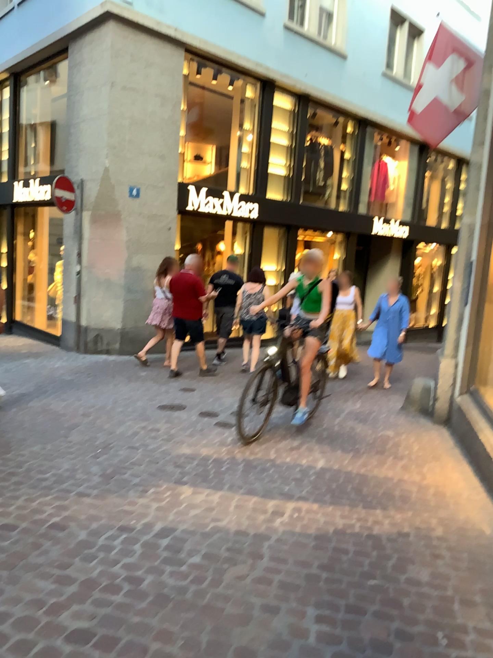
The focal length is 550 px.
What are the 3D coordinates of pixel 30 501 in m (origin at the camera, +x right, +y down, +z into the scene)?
(-1.23, 1.03, 3.13)

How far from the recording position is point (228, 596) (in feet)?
7.66

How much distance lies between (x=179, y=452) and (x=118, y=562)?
1.74m

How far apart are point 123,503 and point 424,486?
215 cm

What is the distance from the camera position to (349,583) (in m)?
2.52

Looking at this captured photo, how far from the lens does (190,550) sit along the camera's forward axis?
2.72m

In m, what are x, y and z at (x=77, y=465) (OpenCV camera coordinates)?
(-1.16, 0.99, 3.76)

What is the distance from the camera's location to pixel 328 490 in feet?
12.2

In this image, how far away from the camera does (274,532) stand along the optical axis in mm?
3006

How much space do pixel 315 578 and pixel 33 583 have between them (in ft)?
4.10

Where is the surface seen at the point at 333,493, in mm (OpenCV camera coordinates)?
(594, 1154, 3674)

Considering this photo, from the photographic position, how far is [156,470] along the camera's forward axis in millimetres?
3824

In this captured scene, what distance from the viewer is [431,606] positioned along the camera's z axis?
238cm

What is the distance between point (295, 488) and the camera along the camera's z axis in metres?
3.71

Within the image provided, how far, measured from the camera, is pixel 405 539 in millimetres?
3035
